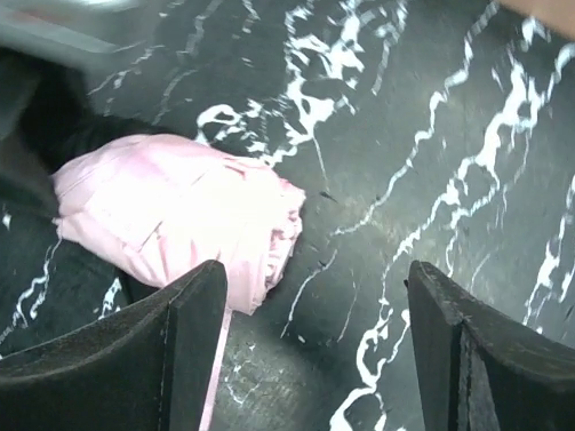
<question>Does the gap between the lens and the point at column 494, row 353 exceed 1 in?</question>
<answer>Yep.</answer>
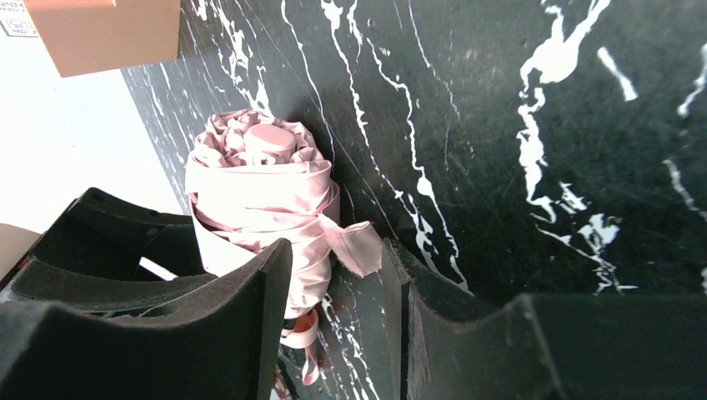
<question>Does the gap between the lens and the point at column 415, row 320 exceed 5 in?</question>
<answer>Nope.</answer>
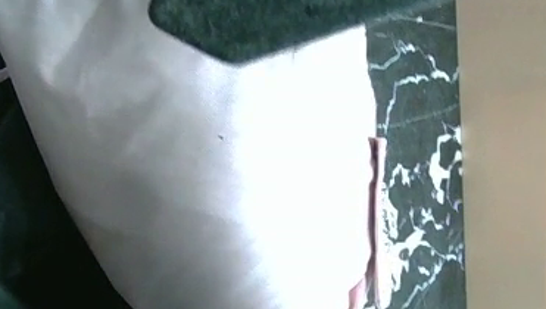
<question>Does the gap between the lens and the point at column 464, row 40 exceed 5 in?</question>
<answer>Yep.</answer>
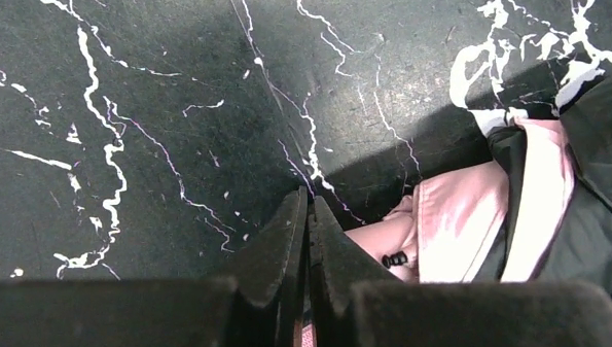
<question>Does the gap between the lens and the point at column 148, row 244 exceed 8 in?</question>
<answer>Nope.</answer>
